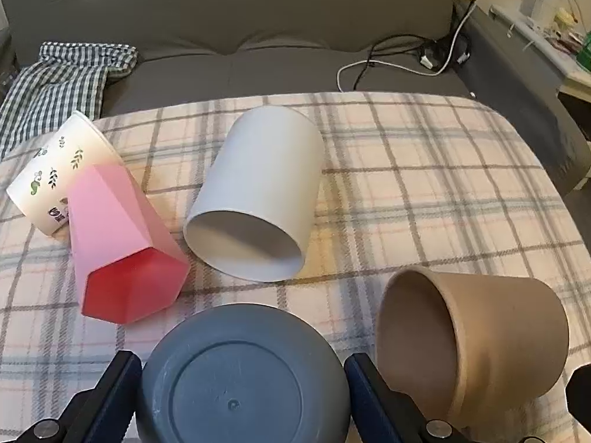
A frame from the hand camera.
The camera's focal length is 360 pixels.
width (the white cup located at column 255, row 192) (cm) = 6.4
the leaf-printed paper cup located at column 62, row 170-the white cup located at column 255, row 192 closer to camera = white cup
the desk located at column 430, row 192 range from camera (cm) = 25.7
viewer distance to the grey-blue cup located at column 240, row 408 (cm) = 9.3
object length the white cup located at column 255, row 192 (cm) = 11.4
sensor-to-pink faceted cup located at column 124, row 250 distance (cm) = 17.4
